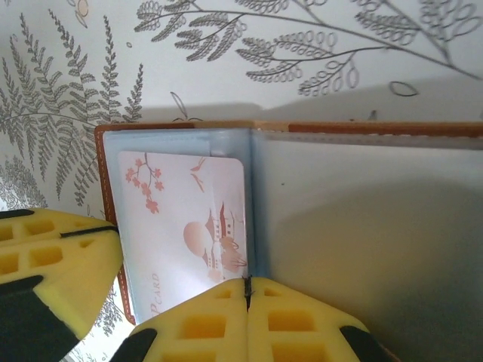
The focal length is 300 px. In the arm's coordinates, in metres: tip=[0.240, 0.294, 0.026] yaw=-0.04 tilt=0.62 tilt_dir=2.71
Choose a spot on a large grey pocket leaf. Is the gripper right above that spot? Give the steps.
Large grey pocket leaf: pixel (362, 227)
Where the gripper would land: (267, 274)
Error right in the image ~ 0.030 m
Error up in the image ~ 0.023 m
Image right, in the arm's axes = (cos(yaw), sin(yaw)) = (cos(-0.04), sin(-0.04)) = (0.999, -0.040)
Image up, in the arm's axes = (-sin(yaw), cos(yaw)) = (0.040, 0.999)
Move = error right * image right + error up * image up = 0.030 * (0.999, -0.040) + 0.023 * (0.040, 0.999) = (0.031, 0.022) m
New position = tip + move = (0.240, 0.294) + (0.031, 0.022) = (0.271, 0.316) m
Distance to move = sqrt(0.031**2 + 0.022**2) = 0.038 m
Lined up (within 0.02 m)? 0.038 >= 0.02, so no
